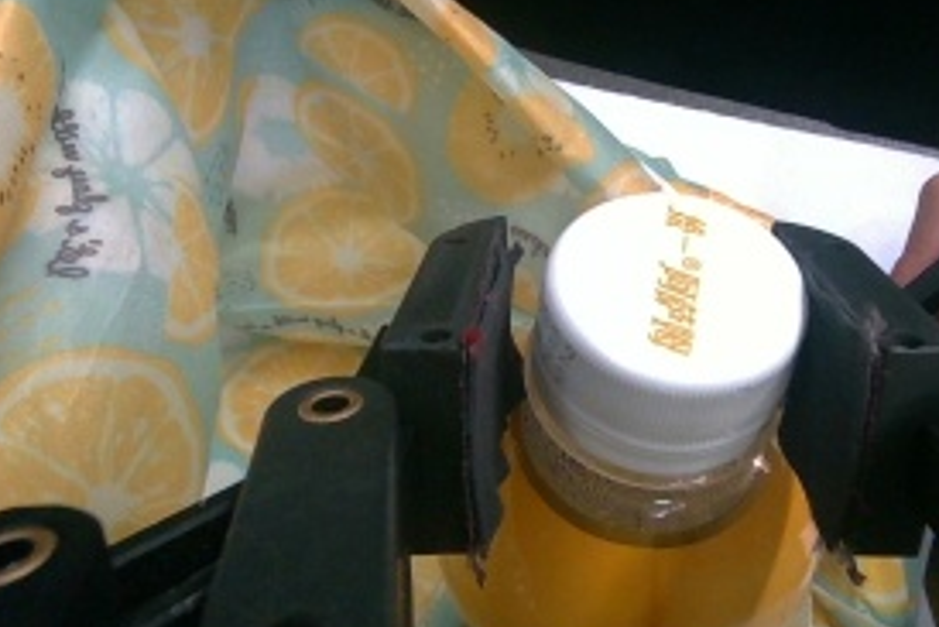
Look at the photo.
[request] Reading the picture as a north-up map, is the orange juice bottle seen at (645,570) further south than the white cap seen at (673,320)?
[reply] Yes
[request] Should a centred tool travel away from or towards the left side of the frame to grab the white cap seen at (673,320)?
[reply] Away from
